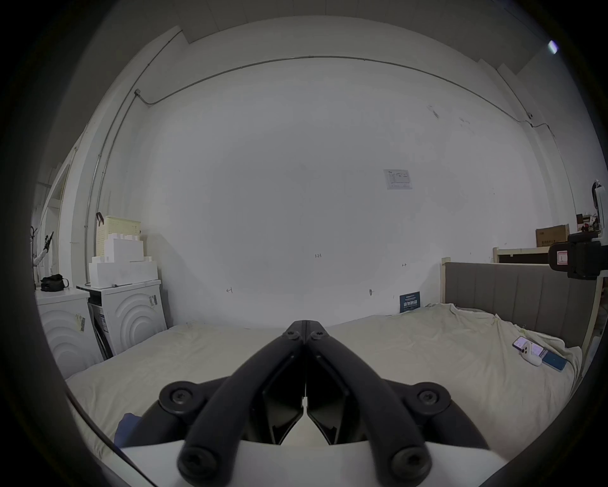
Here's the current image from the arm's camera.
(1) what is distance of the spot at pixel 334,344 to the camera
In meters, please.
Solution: 0.080 m
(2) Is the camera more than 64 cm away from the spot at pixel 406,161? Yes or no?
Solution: Yes
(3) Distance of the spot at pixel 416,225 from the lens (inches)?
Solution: 45.8 in
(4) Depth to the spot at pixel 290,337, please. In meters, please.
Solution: 0.087 m
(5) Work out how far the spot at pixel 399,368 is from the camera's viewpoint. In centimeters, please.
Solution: 50.7 cm
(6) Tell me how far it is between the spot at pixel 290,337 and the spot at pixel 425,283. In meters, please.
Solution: 1.410 m
